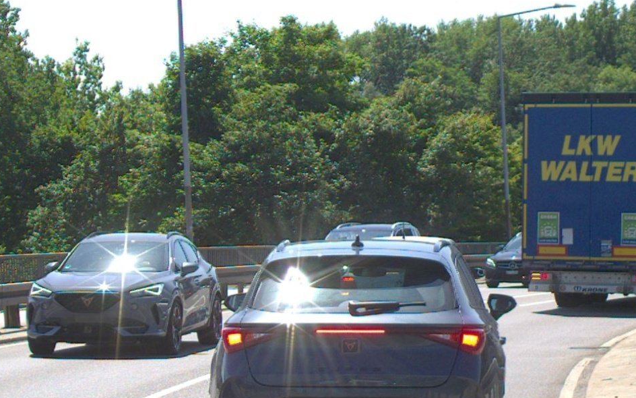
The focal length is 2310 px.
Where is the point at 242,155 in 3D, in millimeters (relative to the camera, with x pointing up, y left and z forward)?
(1447, 2507, 77228)

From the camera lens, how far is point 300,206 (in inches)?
2906

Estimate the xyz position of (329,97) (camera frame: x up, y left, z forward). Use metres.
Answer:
(3.41, -0.39, 78.24)

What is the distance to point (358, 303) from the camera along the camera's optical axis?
1258cm

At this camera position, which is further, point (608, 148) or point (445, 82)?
point (445, 82)

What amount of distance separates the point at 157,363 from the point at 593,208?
17.9m

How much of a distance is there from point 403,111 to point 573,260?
110 ft

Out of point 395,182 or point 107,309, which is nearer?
point 107,309

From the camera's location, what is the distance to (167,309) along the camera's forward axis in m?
28.0

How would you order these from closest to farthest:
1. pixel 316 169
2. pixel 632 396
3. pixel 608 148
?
pixel 632 396 < pixel 608 148 < pixel 316 169

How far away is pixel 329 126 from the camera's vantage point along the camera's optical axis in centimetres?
7439

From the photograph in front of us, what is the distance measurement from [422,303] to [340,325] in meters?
0.47

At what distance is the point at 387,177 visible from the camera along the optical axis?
75052 millimetres

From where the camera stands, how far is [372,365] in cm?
1253

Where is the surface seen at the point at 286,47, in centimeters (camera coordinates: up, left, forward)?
(518, 109, 7987)

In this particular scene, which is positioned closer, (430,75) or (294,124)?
(294,124)

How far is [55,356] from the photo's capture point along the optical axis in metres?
27.8

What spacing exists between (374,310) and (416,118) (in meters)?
62.6

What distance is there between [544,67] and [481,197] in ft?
109

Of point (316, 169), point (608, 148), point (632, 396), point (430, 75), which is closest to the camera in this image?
point (632, 396)

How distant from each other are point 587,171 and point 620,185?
666 millimetres

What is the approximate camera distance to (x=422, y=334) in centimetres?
1253

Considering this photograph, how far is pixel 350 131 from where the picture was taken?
77945 mm
